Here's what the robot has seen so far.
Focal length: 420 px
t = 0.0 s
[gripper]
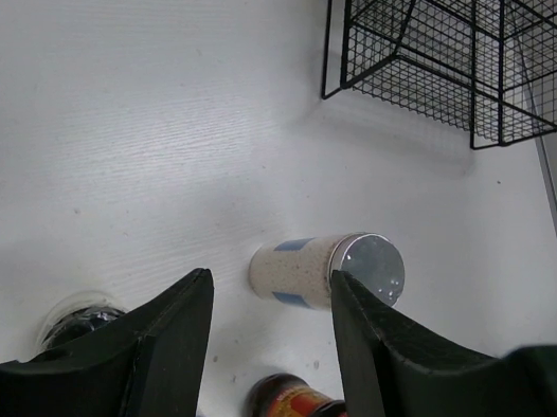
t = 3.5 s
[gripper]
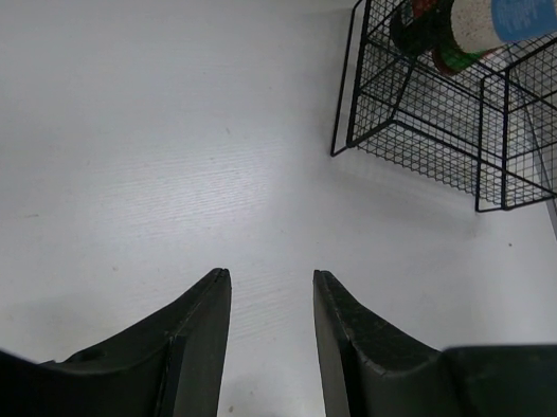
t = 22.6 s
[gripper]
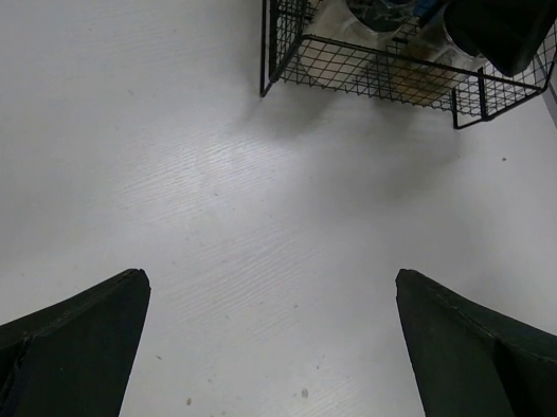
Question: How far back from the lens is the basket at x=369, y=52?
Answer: 34.2 cm

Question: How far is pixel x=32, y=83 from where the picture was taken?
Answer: 36.7 cm

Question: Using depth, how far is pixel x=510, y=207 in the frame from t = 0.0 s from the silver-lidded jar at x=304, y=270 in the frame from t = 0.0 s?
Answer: 42.4 cm

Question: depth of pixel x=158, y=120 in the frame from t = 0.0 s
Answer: 37.2 cm

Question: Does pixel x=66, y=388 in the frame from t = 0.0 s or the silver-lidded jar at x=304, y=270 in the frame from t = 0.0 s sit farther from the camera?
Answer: the silver-lidded jar at x=304, y=270 in the frame from t = 0.0 s

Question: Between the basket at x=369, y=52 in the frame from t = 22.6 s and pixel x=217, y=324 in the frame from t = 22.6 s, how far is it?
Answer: 26.8 cm

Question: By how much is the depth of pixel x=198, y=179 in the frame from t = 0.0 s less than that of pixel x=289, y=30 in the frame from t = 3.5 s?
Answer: 13.4 cm

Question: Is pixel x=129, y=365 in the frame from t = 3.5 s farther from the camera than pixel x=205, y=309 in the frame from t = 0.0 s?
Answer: no

